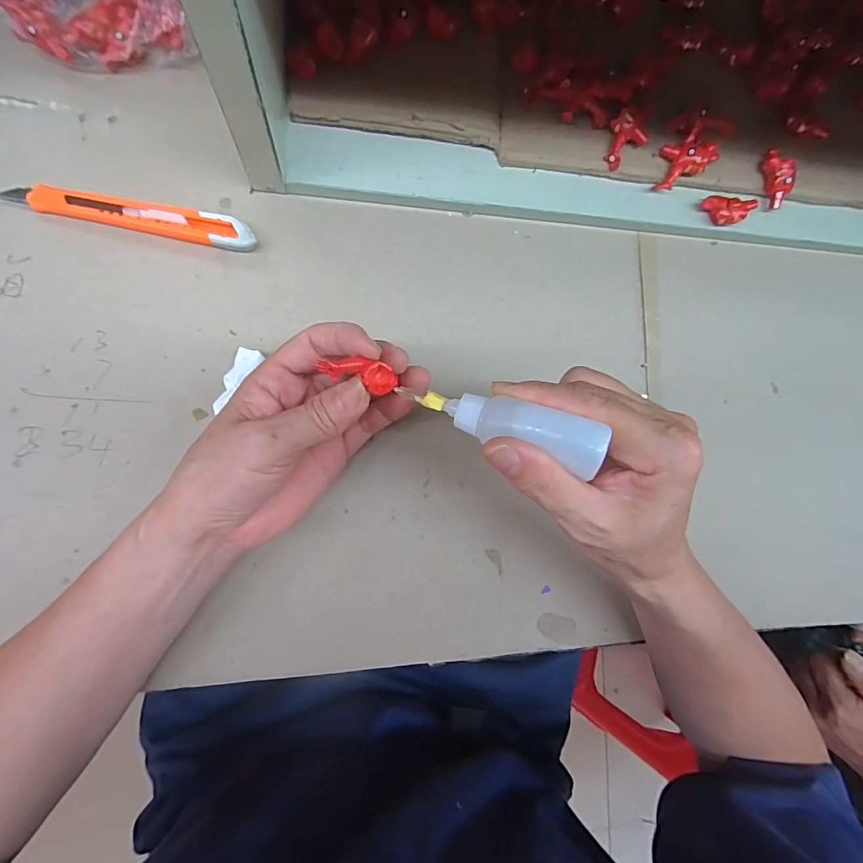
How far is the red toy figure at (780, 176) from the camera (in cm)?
31.6
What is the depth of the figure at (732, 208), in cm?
31.3
